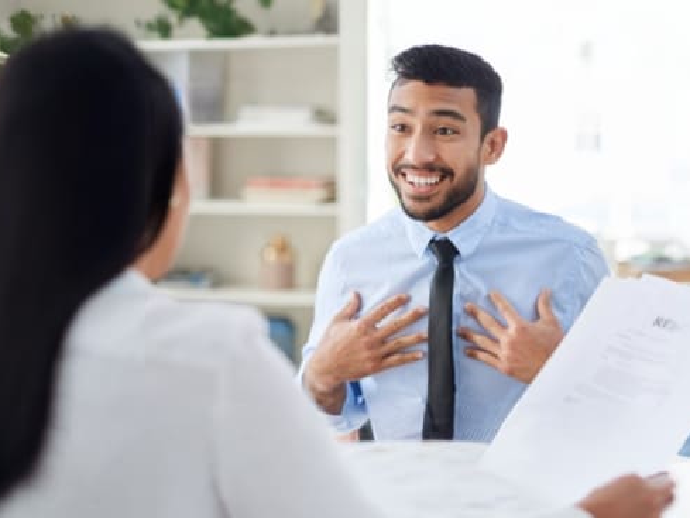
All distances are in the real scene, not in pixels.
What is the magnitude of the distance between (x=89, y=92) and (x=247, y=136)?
384cm

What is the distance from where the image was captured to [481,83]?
2.02m

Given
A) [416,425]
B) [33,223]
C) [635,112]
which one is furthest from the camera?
[635,112]

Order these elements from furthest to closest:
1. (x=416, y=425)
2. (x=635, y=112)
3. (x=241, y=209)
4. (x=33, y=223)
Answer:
(x=635, y=112) > (x=241, y=209) > (x=416, y=425) > (x=33, y=223)

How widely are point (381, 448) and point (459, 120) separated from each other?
0.75 meters

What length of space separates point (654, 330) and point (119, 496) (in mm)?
592

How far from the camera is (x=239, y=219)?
15.7 ft

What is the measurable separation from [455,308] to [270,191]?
2.55 metres

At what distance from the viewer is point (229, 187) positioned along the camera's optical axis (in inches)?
187

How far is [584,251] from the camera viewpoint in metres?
2.03

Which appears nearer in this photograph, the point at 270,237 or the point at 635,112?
the point at 270,237

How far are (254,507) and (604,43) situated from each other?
303 inches

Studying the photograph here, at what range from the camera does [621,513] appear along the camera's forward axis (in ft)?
3.07

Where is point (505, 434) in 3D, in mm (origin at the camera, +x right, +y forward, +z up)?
(167, 1274, -182)

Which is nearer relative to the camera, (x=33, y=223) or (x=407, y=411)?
(x=33, y=223)

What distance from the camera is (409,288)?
2044 mm

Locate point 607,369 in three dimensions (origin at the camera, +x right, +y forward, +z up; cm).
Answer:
(26, 119, -11)

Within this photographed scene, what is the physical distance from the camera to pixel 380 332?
5.91 ft

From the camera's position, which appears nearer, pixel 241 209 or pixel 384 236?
pixel 384 236

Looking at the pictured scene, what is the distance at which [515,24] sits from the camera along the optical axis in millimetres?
6997

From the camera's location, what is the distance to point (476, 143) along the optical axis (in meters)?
2.01

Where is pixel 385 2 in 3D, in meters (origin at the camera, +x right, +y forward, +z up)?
(0.15, 4.52, 0.94)

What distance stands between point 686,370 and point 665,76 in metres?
8.03
